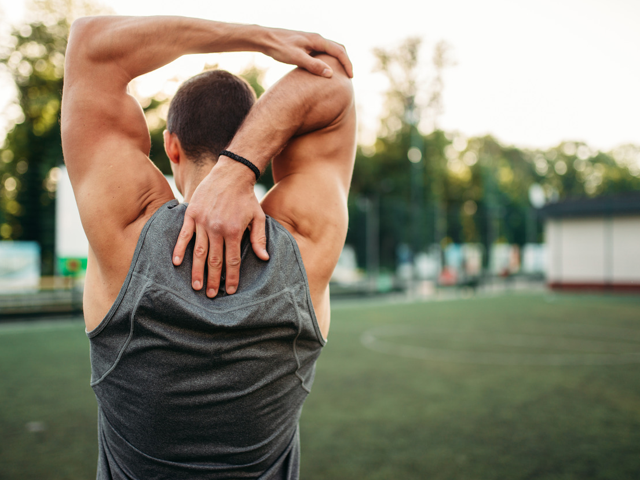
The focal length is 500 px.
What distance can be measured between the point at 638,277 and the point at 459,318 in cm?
1229

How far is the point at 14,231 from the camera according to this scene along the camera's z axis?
34.1ft

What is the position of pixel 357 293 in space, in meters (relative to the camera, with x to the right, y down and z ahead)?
(1.27, 1.81, 17.10)

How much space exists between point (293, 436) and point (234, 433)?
0.21m

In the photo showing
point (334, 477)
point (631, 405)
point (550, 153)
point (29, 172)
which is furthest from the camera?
point (550, 153)

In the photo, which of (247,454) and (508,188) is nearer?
(247,454)

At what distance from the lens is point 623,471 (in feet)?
11.7

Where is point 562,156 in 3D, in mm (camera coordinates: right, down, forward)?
(23306, -8098, 49124)

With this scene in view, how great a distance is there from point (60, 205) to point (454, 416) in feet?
32.1

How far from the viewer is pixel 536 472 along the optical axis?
11.5ft

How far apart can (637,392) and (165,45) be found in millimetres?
6248

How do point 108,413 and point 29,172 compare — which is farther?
point 29,172

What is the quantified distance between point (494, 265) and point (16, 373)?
23.6 meters

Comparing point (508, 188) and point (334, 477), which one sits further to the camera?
point (508, 188)

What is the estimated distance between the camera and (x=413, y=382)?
19.4 ft

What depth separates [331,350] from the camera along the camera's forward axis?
7788 mm

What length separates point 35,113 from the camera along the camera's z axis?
19.4 m

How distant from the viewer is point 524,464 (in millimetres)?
3639

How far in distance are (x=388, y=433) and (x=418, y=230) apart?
634 inches

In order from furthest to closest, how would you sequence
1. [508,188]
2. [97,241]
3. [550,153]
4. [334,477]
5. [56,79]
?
[550,153], [508,188], [56,79], [334,477], [97,241]

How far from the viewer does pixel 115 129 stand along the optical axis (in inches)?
38.1

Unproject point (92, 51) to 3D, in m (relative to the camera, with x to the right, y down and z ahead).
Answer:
(-0.44, -0.36, 0.95)

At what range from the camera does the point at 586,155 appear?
4920cm
